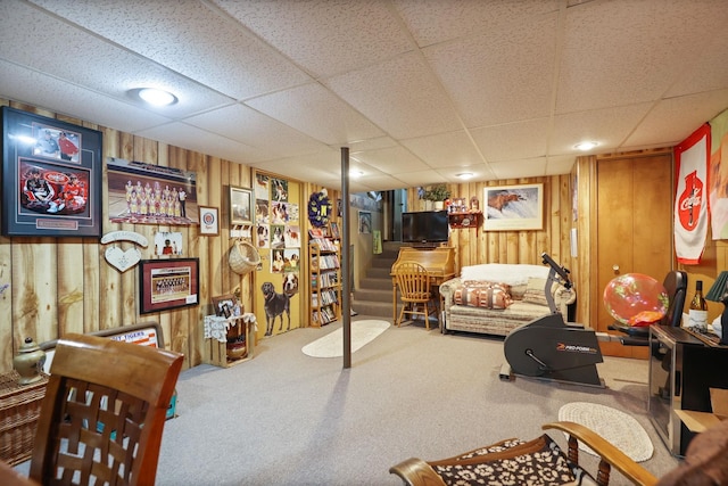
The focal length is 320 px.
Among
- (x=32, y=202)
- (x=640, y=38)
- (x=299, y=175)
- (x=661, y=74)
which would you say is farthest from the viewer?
(x=299, y=175)

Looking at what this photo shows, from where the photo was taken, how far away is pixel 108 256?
2672 millimetres

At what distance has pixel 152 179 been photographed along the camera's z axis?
2.98 meters

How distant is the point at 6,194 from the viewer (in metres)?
2.11

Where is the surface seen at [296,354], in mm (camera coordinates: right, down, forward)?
(-786, 1294, 3688)

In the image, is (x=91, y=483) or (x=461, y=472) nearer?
(x=461, y=472)

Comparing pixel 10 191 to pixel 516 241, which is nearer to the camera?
pixel 10 191

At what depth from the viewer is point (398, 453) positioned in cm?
191

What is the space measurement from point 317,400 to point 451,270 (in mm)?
3190

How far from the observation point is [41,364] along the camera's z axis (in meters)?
2.14

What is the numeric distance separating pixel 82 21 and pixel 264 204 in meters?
2.91

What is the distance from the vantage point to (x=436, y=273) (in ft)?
15.9

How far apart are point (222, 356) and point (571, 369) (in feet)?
11.0

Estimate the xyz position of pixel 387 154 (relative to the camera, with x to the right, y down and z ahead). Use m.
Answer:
(0.26, -0.99, 3.53)

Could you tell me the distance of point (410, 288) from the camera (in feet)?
16.2

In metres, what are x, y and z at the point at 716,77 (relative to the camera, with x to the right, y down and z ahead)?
(2.10, -0.99, 1.90)

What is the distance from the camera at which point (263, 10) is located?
1.35 metres

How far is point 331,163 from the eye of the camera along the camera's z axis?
3891 millimetres

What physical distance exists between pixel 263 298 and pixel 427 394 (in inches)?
98.8

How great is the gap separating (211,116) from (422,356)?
10.3 ft

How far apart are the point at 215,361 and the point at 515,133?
3.73 metres

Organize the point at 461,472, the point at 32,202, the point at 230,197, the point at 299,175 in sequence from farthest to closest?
the point at 299,175 → the point at 230,197 → the point at 32,202 → the point at 461,472

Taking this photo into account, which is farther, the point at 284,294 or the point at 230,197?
the point at 284,294
